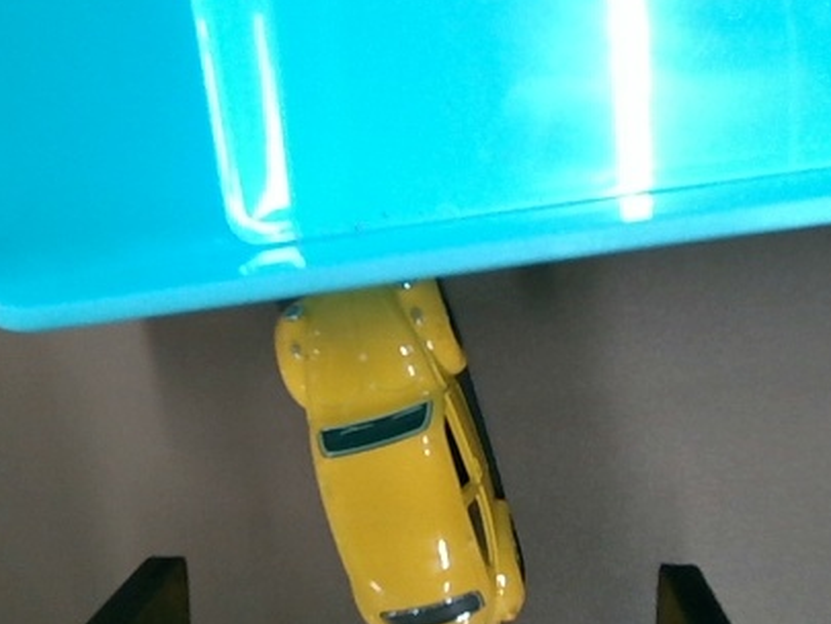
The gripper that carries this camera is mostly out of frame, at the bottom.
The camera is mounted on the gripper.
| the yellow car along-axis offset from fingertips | 4.5 cm |
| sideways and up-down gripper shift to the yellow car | left 1.5 cm, up 4.4 cm |
